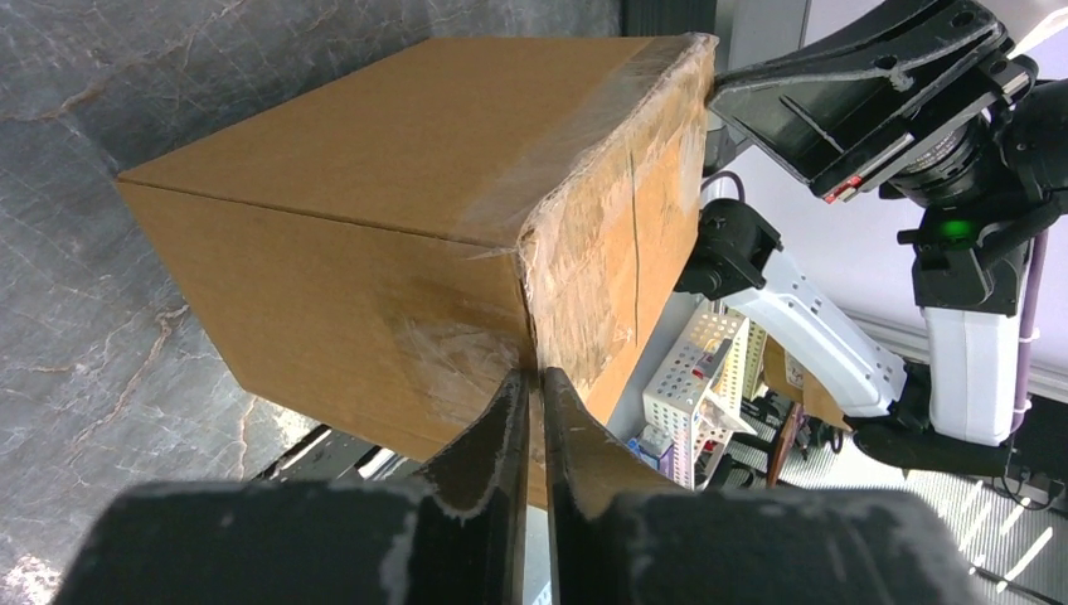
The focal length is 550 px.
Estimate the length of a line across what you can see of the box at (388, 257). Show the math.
Real span: about 22.8 cm
Opposite edges: (188, 299), (697, 193)
Apparent span = sqrt((697 - 188)^2 + (299 - 193)^2) = 520 px
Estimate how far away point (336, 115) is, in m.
0.22
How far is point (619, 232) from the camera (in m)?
0.18
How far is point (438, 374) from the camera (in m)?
0.16
